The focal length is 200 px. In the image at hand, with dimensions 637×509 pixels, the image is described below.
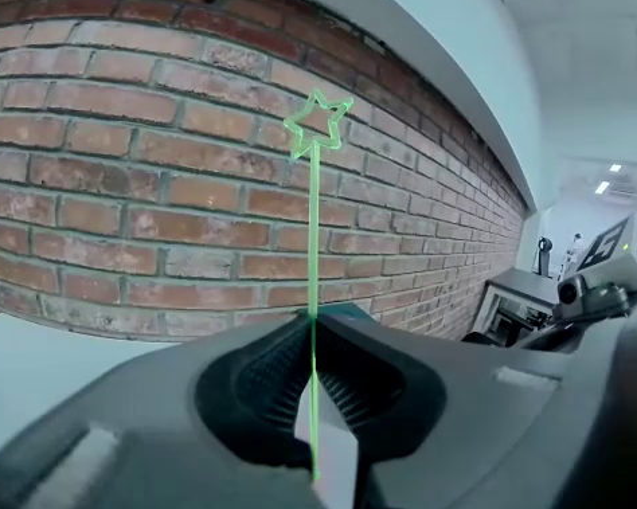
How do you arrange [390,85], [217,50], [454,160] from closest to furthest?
[217,50] < [390,85] < [454,160]

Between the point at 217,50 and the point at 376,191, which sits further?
the point at 376,191

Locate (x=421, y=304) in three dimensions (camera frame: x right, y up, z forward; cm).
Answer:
(38.8, -19.7, 73.8)

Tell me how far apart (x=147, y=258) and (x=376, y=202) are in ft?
1.55

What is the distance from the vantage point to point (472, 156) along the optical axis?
2.240 feet

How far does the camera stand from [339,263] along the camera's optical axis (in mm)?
457

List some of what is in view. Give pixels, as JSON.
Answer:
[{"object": "thin green star-topped stick", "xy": [315, 234]}]

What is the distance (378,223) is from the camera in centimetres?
48.5

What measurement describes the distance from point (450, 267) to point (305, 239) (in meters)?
0.72

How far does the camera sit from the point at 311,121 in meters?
0.32

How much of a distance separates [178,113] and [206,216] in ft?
0.55

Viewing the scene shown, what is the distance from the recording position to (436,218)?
2.051 ft

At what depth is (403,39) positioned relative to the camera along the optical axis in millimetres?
269

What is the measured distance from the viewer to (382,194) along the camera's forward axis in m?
0.47

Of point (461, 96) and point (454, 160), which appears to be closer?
point (461, 96)

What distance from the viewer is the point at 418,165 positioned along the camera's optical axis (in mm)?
509

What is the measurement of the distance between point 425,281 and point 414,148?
1.512ft

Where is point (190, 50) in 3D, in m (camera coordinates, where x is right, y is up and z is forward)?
(-0.198, 0.307, 0.180)
